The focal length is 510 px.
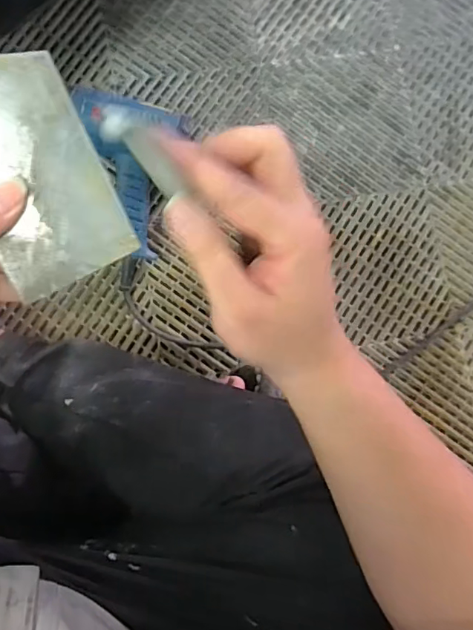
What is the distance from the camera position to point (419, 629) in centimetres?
33.5

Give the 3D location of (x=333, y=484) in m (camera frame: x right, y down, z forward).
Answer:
(0.060, 0.110, 0.347)

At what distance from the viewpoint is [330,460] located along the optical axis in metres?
0.336

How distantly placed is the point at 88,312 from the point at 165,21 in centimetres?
42.0

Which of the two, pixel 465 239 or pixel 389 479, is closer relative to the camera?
pixel 389 479

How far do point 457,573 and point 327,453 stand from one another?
0.306ft

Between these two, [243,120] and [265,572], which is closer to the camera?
[265,572]

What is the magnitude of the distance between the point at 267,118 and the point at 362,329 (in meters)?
0.321

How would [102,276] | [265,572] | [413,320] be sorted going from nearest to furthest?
[265,572], [102,276], [413,320]

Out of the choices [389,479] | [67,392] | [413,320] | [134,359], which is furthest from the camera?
[413,320]

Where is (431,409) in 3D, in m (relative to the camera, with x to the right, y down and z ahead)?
(0.262, 0.130, 0.757)

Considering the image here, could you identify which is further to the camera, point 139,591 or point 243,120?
point 243,120

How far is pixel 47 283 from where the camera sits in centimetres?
28.4

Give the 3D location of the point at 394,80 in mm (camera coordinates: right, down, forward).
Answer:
(220, -338, 769)

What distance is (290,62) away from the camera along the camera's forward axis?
2.416ft

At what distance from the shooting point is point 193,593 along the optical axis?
405mm

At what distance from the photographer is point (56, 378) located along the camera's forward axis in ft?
1.732

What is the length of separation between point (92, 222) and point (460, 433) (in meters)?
0.651

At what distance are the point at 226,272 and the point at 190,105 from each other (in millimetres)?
520

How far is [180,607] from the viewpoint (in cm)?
40.5

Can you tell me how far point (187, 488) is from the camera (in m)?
0.430

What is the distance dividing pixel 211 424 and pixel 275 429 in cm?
5.5

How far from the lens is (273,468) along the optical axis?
40.9cm
